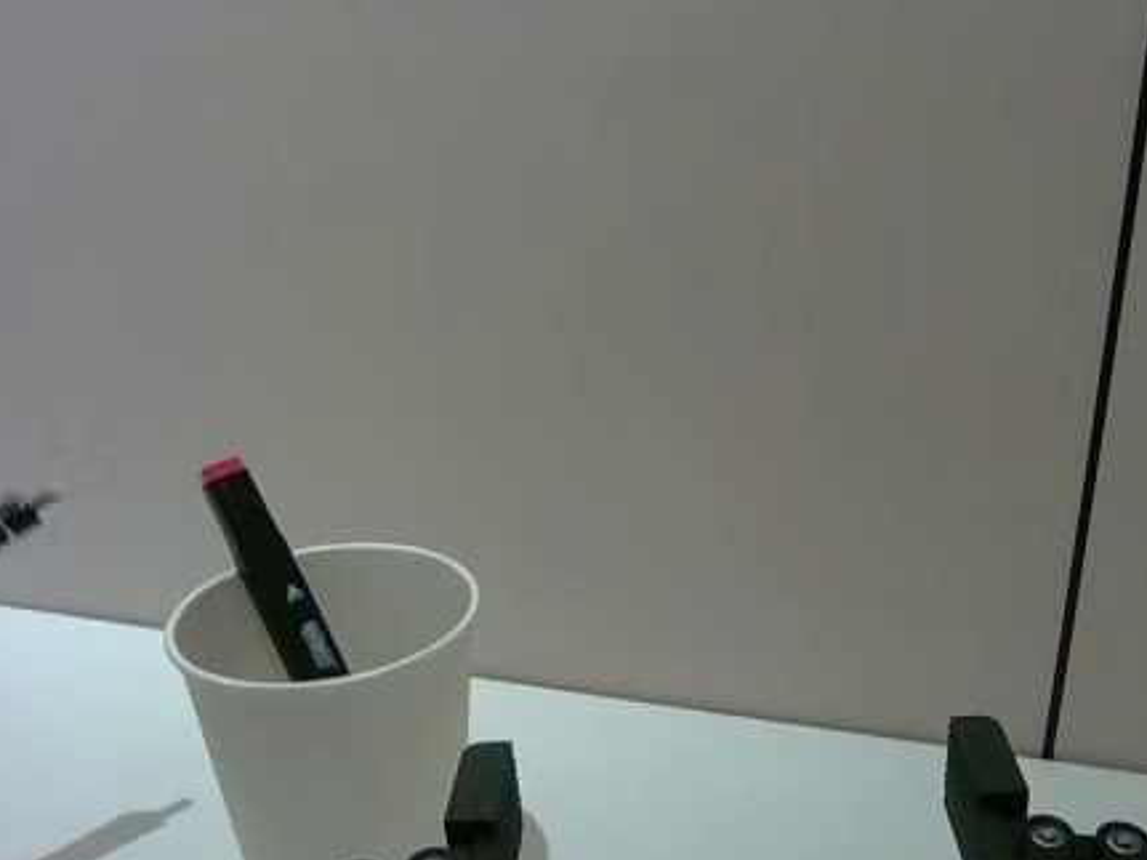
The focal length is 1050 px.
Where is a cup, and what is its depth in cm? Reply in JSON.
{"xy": [336, 768], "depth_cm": 28.5}
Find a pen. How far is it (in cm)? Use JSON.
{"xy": [11, 515], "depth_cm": 32.4}
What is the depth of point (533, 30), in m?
0.379
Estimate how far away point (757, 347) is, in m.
0.403
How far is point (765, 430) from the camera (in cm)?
41.4
